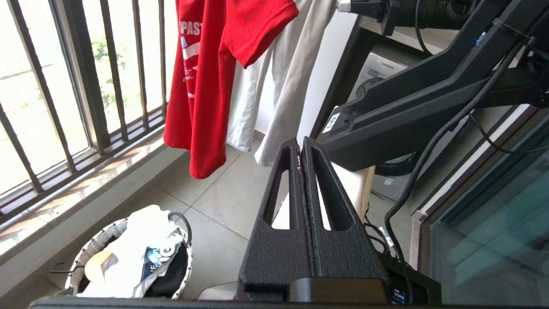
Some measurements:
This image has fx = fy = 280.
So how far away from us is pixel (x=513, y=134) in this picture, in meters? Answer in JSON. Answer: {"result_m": 1.259}
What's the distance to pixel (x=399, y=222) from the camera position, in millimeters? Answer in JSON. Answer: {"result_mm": 1644}
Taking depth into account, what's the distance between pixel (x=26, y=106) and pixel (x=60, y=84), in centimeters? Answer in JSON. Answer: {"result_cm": 13.1}
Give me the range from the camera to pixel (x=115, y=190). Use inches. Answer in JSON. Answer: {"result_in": 49.9}
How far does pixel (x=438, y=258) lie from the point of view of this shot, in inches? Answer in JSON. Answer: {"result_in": 58.7}
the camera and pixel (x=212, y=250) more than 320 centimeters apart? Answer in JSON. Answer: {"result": false}
